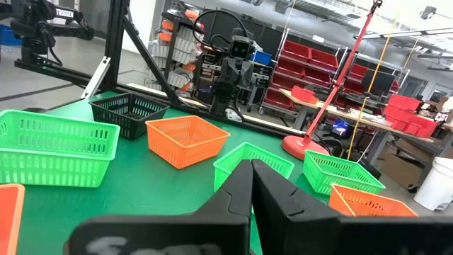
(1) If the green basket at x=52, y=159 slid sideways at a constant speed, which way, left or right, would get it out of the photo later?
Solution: Right
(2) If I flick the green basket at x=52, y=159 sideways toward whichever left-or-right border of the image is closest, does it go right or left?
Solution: Left
